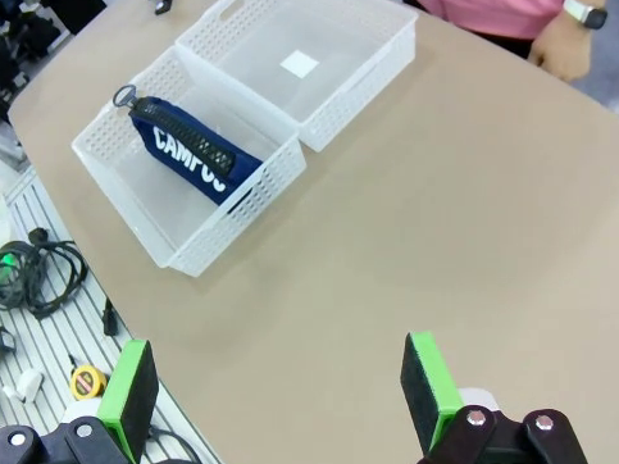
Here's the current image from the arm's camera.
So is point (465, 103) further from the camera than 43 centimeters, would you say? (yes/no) yes
